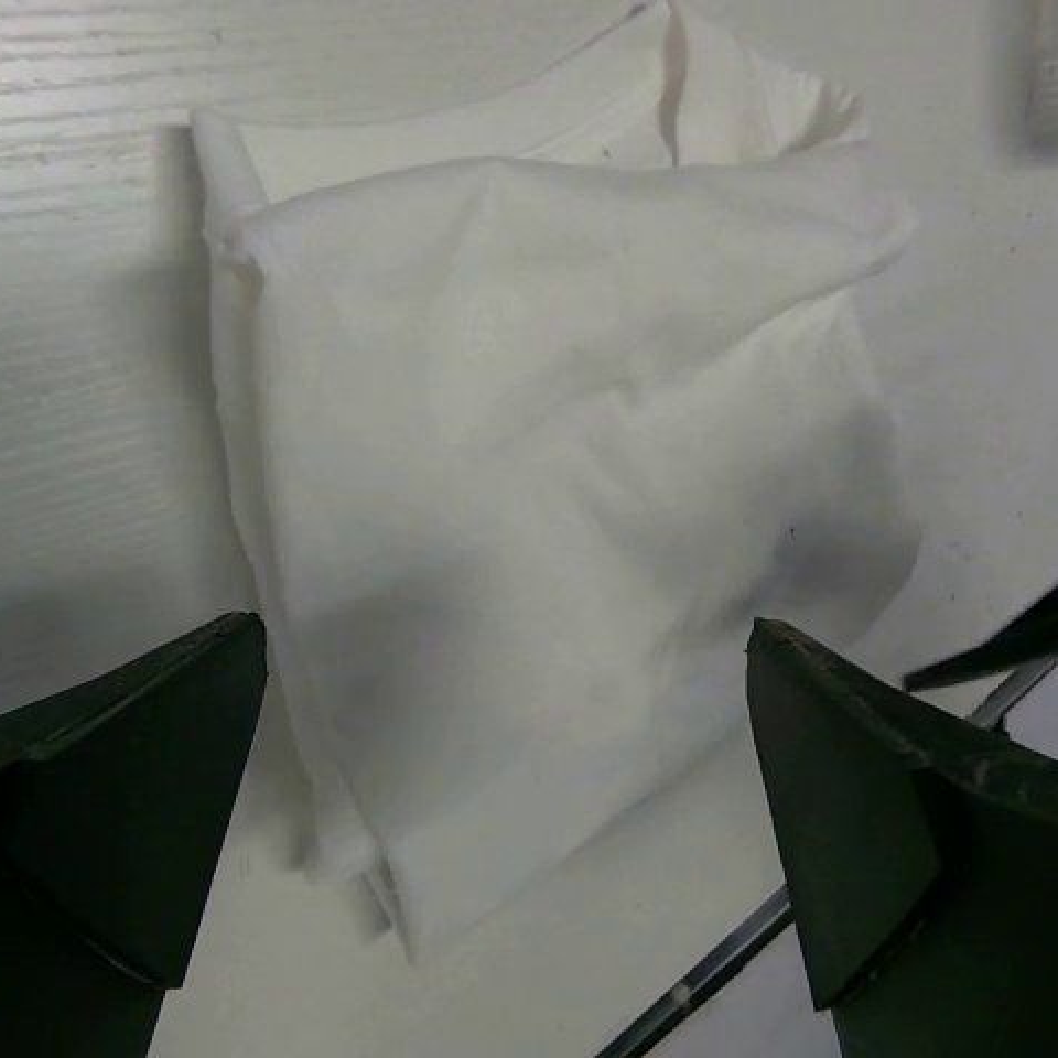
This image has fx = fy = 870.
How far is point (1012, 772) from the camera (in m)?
0.08
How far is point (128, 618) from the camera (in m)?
0.21
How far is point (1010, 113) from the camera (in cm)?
41.4
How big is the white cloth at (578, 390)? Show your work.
Physical size ≈ 22.6 cm
Opposite edges: (508, 95), (671, 779)
Apparent size = √((671 - 508)² + (779 - 95)²) = 703 px
